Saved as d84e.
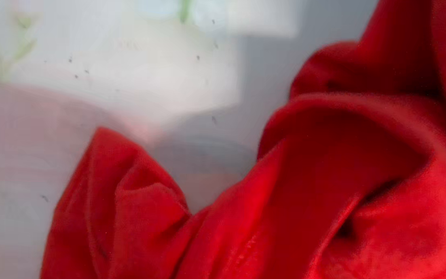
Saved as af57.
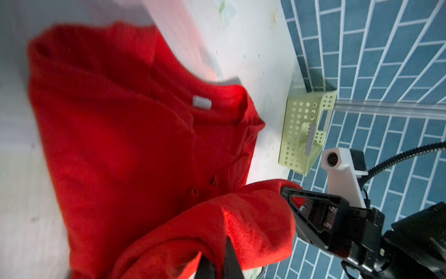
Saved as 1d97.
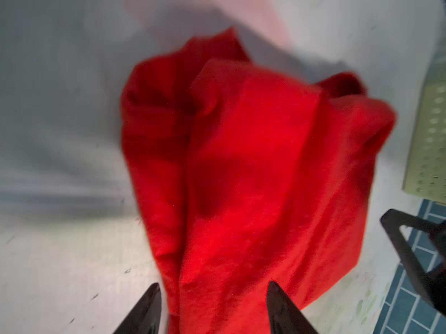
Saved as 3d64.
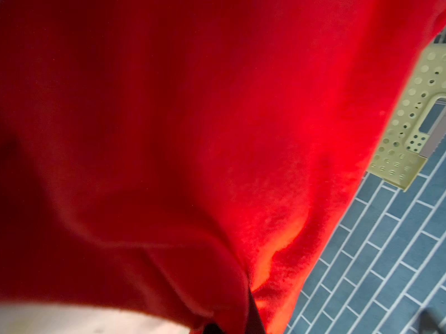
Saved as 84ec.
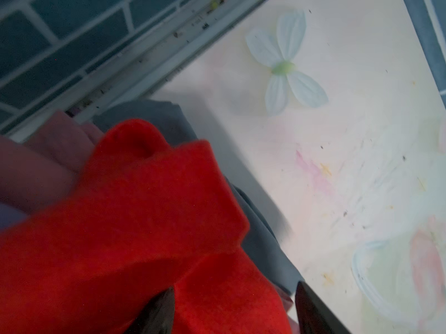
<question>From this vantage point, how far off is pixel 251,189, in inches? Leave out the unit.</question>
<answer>8.0</answer>
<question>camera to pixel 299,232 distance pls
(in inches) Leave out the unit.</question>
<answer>8.7</answer>
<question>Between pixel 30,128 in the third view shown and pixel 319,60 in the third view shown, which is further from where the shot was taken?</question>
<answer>pixel 319,60 in the third view shown</answer>
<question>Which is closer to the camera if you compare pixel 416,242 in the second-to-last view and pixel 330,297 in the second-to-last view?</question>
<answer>pixel 416,242 in the second-to-last view</answer>
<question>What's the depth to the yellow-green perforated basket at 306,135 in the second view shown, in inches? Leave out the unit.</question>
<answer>16.8</answer>
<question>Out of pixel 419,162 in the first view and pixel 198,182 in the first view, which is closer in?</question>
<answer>pixel 419,162 in the first view</answer>
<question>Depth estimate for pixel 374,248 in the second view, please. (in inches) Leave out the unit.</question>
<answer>6.2</answer>
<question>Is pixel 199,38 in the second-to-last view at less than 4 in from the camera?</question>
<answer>Yes</answer>
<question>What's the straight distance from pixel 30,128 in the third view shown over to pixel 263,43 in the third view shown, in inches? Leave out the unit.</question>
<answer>5.8</answer>
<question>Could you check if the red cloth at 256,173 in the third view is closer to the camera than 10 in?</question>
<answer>Yes</answer>
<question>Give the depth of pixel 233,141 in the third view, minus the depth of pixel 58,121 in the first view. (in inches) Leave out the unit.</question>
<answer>1.1</answer>
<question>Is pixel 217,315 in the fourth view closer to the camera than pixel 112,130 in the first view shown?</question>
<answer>Yes</answer>
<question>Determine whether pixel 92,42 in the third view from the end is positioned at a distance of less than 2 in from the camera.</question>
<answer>No</answer>
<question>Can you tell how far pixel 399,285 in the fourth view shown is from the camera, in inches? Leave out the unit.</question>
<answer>19.0</answer>
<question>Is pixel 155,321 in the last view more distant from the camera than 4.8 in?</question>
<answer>No</answer>
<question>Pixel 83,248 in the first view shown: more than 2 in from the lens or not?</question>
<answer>Yes</answer>
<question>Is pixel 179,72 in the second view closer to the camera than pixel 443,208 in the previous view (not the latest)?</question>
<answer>Yes</answer>
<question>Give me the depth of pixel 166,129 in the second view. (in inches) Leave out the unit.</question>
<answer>5.7</answer>
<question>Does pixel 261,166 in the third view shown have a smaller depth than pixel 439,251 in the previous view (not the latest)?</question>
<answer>Yes</answer>
